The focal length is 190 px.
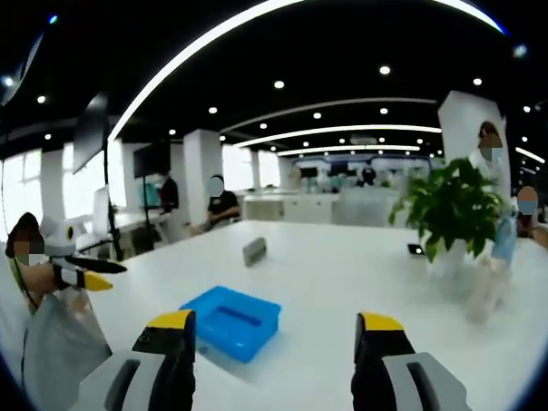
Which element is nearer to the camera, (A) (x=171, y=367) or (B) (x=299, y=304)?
(A) (x=171, y=367)

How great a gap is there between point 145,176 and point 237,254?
1.659m

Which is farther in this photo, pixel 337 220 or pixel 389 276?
pixel 337 220

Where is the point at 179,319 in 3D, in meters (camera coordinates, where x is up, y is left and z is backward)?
(-0.084, 0.071, -0.113)

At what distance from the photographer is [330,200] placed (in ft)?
8.460

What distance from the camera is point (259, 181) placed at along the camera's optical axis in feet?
17.739

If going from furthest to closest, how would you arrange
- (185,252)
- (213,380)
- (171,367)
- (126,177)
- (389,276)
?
(126,177), (185,252), (389,276), (213,380), (171,367)

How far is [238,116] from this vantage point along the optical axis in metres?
3.811

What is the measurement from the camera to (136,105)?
6.541 ft

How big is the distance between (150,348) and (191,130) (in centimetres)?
476.5

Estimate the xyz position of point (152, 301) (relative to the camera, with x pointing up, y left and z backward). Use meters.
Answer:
(-0.245, 0.319, -0.386)

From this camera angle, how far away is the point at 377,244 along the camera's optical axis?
28.71 inches

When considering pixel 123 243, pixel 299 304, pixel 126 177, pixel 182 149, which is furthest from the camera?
pixel 182 149

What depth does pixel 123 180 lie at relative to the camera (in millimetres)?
3274

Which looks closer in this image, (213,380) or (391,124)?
(213,380)

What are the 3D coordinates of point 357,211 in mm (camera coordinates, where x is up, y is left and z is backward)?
(-47, -723, -1557)

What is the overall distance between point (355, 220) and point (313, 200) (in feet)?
3.863

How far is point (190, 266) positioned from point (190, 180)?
3834 mm

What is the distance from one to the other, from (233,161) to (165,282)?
5.033 m

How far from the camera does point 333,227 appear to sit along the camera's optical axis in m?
1.070

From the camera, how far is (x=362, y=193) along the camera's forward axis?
5.094ft

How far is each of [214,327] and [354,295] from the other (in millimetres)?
329

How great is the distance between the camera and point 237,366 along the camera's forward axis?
0.223 metres
